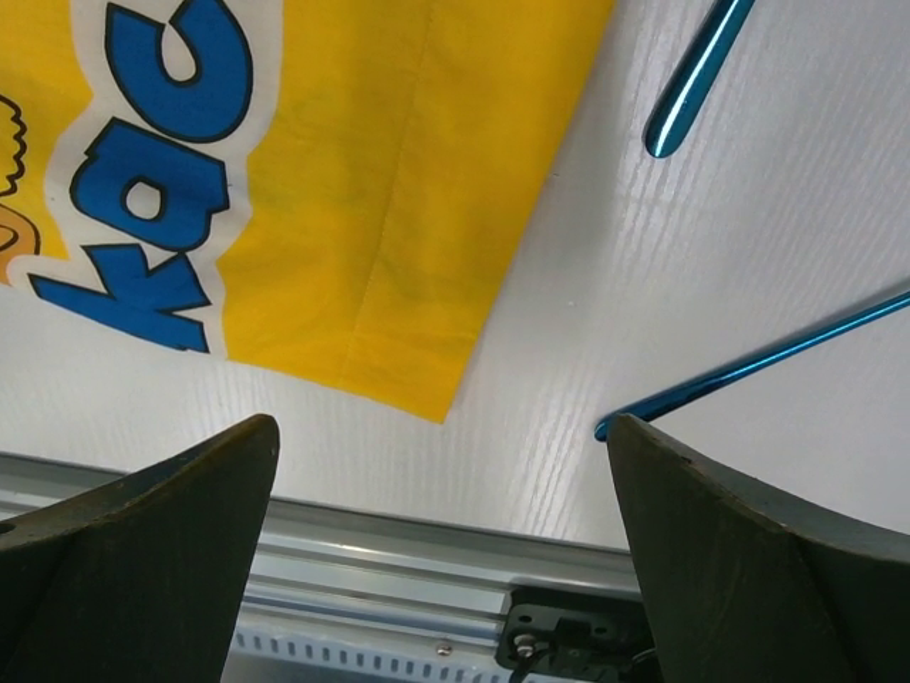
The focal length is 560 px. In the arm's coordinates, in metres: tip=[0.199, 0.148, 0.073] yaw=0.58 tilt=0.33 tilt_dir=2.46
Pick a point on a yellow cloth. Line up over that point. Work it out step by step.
Yellow cloth: pixel (390, 150)
Going straight down, the gripper lands at: (460, 316)
Gap right in the picture ≈ -0.022 m
Gap up in the picture ≈ 0.058 m
Picture right, in the arm's axes = (cos(yaw), sin(yaw)) = (cos(0.58), sin(0.58)) = (0.836, 0.548)
Picture up, in the arm's axes = (-sin(yaw), cos(yaw)) = (-0.548, 0.836)
Move = gap right × picture right + gap up × picture up = -0.022 × (0.836, 0.548) + 0.058 × (-0.548, 0.836) = (-0.050, 0.036) m
Target = tip + move = (0.199, 0.148) + (-0.050, 0.036) = (0.149, 0.184) m
Distance to move = √((-0.050)² + 0.036²) = 0.062 m
Lined up already (within 0.02 m)? 0.062 ≥ 0.02, so no
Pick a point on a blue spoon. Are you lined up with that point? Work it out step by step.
Blue spoon: pixel (677, 107)
Going straight down, the gripper lands at: (460, 316)
Gap right in the picture ≈ 0.059 m
Gap up in the picture ≈ 0.072 m
Picture right, in the arm's axes = (cos(yaw), sin(yaw)) = (cos(0.58), sin(0.58)) = (0.836, 0.548)
Picture up, in the arm's axes = (-sin(yaw), cos(yaw)) = (-0.548, 0.836)
Move = gap right × picture right + gap up × picture up = 0.059 × (0.836, 0.548) + 0.072 × (-0.548, 0.836) = (0.010, 0.093) m
Target = tip + move = (0.199, 0.148) + (0.010, 0.093) = (0.209, 0.241) m
Distance to move = √(0.010² + 0.093²) = 0.094 m
Lined up (within 0.02 m)? 0.094 ≥ 0.02, so no
